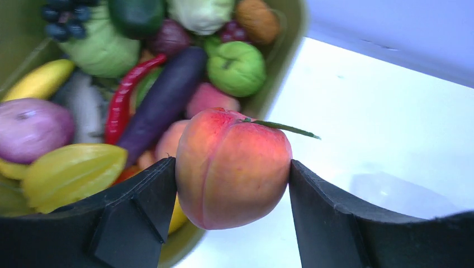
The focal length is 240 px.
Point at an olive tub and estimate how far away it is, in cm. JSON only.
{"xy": [288, 39], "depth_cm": 31.1}
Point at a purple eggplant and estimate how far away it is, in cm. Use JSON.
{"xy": [162, 101], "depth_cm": 27.1}
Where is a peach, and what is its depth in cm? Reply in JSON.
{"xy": [232, 167], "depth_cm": 12.2}
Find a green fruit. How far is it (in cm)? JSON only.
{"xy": [237, 67], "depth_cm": 27.3}
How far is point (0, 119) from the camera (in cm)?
23.0
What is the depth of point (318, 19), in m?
0.503
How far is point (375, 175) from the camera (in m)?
0.493
